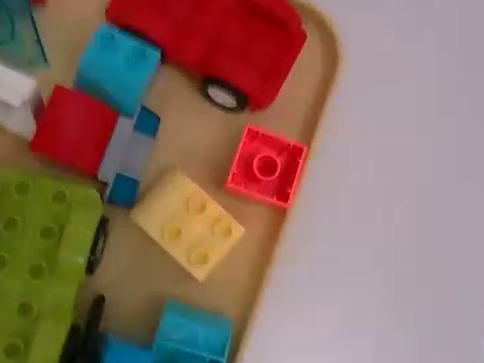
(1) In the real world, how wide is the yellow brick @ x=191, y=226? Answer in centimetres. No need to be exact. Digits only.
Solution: 3
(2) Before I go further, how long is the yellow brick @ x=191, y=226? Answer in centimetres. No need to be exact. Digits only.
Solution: 5
